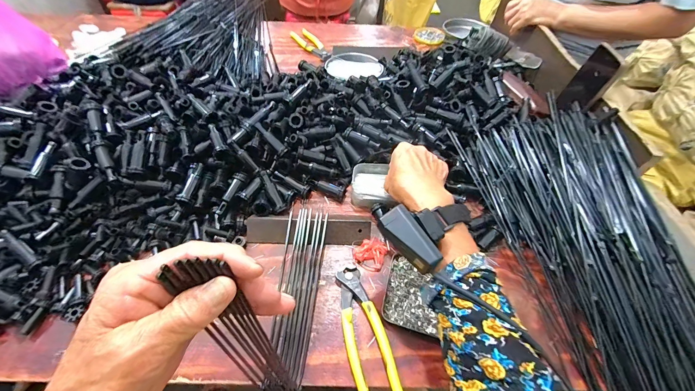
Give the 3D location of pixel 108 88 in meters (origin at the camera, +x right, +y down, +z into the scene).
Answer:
(-0.407, -0.183, 0.497)

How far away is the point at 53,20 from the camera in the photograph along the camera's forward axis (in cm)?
85.8

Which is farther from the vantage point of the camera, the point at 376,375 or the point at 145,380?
the point at 376,375

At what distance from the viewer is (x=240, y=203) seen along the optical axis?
43.8cm

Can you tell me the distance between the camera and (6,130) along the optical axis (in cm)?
41.3

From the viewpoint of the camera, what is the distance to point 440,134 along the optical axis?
1.673 feet

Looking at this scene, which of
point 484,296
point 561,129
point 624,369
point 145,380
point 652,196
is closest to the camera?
point 145,380

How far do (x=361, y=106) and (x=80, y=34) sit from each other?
804 mm

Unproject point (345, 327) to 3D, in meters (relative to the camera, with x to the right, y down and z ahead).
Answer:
(-0.002, 0.157, 0.348)

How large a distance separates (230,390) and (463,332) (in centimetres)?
90.9

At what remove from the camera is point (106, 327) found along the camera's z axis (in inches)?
6.22

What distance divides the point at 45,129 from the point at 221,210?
273 mm

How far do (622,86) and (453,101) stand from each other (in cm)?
120.9

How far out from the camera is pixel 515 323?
0.256m

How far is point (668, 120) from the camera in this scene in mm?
1050

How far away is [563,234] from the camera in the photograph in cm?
39.4

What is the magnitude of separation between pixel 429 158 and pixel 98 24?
39.81 inches

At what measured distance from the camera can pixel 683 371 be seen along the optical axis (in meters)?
0.301

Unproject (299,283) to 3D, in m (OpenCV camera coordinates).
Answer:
(-0.062, 0.113, 0.377)

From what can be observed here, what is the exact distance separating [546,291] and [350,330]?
0.263 m

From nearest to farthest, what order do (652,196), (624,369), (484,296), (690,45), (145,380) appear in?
1. (145,380)
2. (484,296)
3. (624,369)
4. (652,196)
5. (690,45)

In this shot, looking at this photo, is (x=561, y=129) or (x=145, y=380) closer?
(x=145, y=380)

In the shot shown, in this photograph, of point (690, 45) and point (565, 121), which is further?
point (690, 45)
